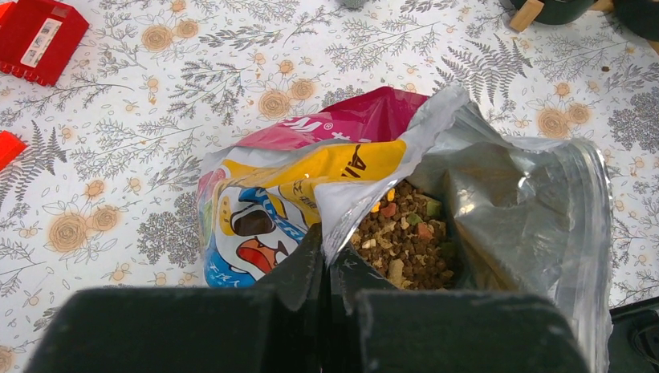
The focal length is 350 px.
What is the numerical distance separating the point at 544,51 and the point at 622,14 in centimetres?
11.8

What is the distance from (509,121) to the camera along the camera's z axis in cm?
44.9

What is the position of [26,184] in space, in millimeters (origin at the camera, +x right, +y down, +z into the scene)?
(-354, -2, 401)

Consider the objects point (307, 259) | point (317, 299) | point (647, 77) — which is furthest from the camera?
point (647, 77)

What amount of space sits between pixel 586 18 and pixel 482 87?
205 mm

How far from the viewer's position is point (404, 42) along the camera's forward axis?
0.470 metres

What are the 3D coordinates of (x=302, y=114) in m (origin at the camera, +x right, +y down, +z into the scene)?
(-0.034, -0.091, 0.439)

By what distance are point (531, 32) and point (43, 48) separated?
65.4 cm

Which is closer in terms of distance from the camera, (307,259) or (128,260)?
(307,259)

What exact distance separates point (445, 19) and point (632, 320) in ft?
1.459

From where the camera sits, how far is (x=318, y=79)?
17.74 inches

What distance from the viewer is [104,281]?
380 millimetres

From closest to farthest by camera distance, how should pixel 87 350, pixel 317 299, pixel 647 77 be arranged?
pixel 87 350 < pixel 317 299 < pixel 647 77

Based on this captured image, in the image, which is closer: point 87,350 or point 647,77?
point 87,350

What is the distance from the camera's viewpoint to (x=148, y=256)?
388 mm

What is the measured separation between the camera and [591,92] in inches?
18.33

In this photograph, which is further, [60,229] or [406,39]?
[406,39]

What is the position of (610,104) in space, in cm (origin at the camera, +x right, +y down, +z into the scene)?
(38.3, -11.2, 46.3)

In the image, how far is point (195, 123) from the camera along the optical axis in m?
0.429

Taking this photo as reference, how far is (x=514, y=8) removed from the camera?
1.614 feet

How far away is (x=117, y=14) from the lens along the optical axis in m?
0.460

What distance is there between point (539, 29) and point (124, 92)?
0.571m

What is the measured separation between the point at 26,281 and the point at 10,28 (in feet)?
1.006
